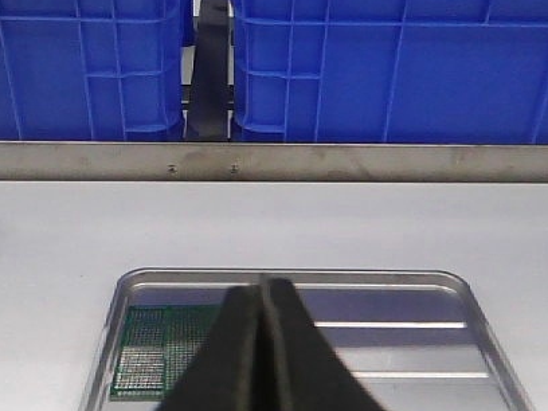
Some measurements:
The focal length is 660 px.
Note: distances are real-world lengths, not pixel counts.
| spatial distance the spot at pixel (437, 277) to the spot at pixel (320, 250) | 8.7 centimeters |
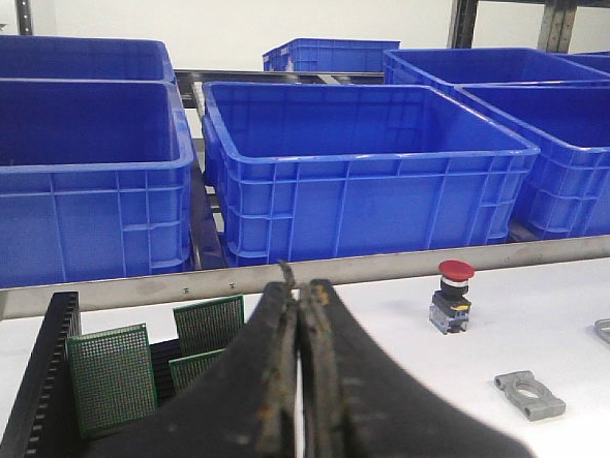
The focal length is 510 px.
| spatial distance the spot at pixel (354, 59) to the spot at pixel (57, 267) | 132.4 centimeters |
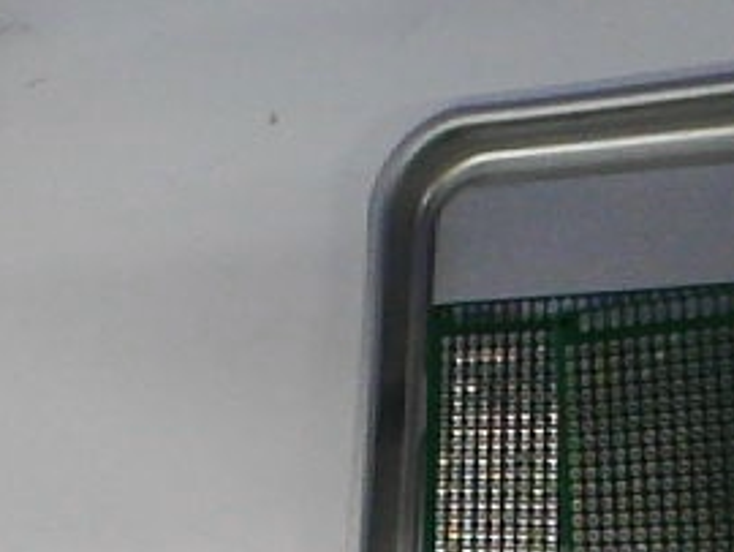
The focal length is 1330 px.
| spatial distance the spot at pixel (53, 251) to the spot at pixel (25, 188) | 1.7 centimeters |
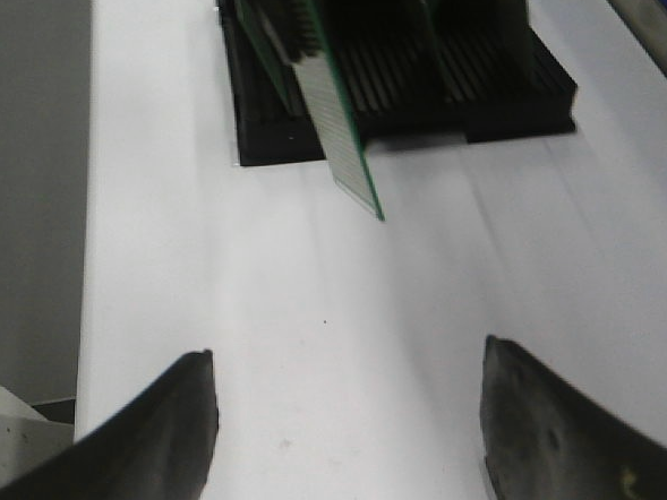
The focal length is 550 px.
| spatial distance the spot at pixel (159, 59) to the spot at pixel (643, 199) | 38.2 centimeters |
